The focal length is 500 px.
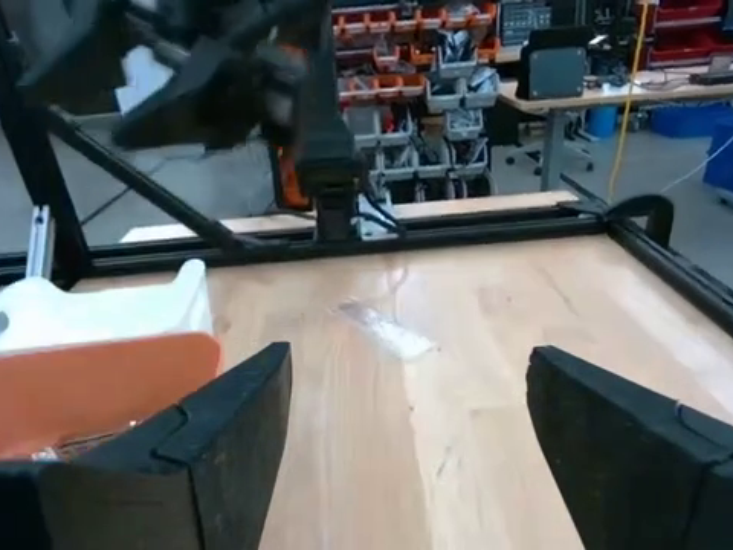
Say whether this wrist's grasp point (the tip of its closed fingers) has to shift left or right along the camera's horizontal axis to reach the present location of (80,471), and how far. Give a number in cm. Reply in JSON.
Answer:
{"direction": "left", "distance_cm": 3.2}

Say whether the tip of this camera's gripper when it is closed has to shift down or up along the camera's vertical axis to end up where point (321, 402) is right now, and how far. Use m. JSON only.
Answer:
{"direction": "down", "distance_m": 0.090}

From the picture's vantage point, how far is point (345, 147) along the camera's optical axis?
0.595m

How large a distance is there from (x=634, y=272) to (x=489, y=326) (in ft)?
0.686

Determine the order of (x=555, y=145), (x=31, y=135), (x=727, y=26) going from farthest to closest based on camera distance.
(x=727, y=26) > (x=555, y=145) > (x=31, y=135)

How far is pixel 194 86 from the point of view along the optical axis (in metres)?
0.259

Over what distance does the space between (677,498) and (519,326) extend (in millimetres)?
450

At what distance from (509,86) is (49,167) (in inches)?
81.81

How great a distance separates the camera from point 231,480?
7.0 cm

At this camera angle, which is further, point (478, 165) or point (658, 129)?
point (658, 129)

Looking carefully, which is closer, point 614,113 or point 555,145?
point 555,145

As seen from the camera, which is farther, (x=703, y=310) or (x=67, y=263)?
(x=67, y=263)

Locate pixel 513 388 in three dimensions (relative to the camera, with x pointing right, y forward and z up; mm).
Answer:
(124, 417, -96)

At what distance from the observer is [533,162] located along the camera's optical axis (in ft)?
11.221

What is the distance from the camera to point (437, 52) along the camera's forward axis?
204.6cm

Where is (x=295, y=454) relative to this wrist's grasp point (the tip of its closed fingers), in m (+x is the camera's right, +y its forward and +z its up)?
(-0.063, 0.263, -0.117)

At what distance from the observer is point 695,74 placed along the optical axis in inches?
88.02

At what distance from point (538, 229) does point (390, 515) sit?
46.5 cm

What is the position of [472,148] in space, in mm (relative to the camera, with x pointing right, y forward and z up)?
(476, 2221, 566)

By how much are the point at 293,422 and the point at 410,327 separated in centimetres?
16.5

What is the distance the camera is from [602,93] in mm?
2047

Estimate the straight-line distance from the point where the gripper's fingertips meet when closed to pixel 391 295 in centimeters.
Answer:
46.1

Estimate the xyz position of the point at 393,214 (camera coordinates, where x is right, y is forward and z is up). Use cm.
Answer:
(4.0, 74.6, 9.1)

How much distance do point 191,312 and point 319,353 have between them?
12.7 cm

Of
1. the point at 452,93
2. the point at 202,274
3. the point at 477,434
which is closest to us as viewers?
the point at 477,434

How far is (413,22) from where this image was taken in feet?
6.549

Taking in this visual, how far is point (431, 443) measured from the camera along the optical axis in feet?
1.218
